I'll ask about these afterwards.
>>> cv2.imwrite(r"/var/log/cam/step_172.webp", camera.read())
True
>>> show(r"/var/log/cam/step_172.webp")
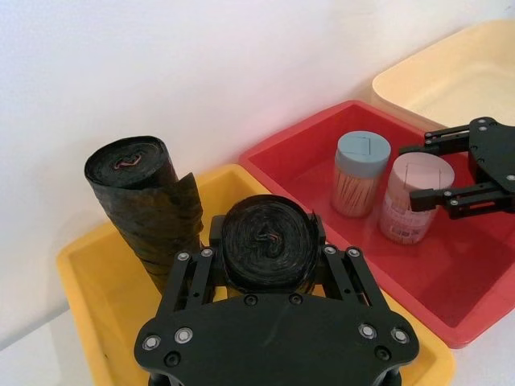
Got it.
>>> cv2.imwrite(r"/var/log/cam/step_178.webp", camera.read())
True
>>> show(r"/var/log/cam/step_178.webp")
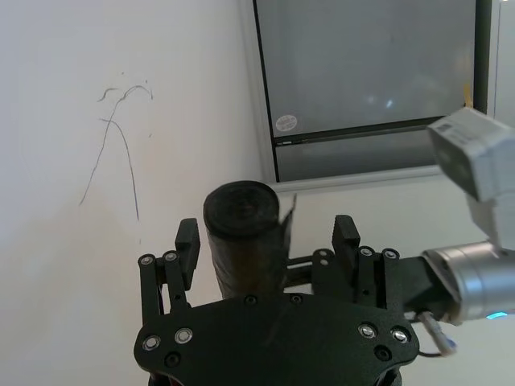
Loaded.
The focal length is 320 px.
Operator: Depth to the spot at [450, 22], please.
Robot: Approximately 983 millimetres.
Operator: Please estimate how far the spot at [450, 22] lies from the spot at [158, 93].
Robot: My estimate is 1030 millimetres.
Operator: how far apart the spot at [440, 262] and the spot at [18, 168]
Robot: That's roughly 305 millimetres.
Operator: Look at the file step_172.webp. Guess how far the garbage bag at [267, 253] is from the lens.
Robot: Depth: 146 millimetres.
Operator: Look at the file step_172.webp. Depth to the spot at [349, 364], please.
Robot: 91 millimetres.
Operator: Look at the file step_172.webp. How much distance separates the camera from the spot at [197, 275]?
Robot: Somewhere near 141 millimetres.
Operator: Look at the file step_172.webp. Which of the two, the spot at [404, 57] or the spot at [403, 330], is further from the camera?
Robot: I think the spot at [404, 57].
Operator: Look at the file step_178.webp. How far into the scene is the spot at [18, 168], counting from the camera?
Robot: Roughly 205 millimetres.
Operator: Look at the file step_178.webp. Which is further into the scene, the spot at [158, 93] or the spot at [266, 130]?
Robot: Probably the spot at [266, 130].
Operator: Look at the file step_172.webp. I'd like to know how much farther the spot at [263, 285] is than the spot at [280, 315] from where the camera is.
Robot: Roughly 32 millimetres farther from the camera.
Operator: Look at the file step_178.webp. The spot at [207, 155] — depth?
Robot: The depth is 577 millimetres.
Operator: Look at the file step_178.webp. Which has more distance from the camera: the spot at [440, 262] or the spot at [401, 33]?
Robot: The spot at [401, 33], I'd say.
